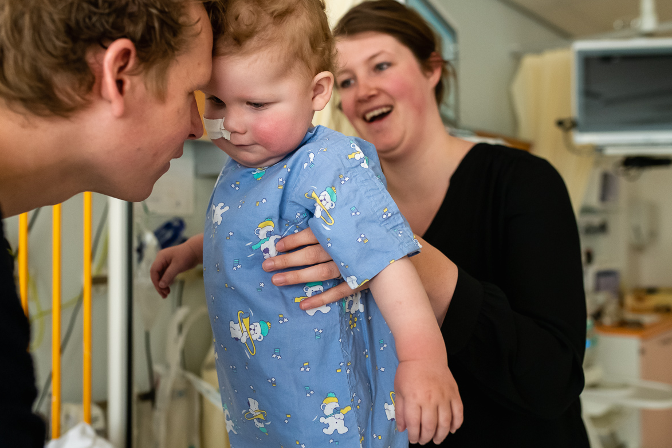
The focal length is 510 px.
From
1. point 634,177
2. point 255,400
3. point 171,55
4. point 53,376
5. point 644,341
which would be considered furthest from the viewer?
point 634,177

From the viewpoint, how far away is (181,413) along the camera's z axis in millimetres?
1676

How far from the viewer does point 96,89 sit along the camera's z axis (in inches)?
18.5

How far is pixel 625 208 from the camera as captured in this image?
4.91 meters

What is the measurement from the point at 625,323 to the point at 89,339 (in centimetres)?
353

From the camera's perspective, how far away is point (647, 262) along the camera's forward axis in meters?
5.10

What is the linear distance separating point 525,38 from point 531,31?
14 cm

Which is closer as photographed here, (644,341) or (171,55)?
(171,55)

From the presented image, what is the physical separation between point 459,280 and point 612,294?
13.0 feet

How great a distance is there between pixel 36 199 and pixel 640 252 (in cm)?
575

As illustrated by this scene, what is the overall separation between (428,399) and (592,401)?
258 cm

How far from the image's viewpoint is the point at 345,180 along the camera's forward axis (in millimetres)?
649

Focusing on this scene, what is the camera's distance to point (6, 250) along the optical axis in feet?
1.23

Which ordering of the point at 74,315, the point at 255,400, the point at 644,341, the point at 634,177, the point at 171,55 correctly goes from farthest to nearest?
the point at 634,177
the point at 644,341
the point at 74,315
the point at 255,400
the point at 171,55

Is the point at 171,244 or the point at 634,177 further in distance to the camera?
the point at 634,177

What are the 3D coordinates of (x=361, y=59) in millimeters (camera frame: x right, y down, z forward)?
(60, -383, 1179)

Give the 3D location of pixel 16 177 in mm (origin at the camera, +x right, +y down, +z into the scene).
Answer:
(-292, -42, 460)

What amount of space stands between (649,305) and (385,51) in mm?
4160

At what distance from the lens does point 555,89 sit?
3.63m

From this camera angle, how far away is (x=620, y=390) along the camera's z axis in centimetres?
257

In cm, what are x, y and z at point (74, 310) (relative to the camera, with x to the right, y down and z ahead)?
(-83, 27, 160)

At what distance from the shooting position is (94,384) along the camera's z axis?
5.48 feet

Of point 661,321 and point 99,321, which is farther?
point 661,321
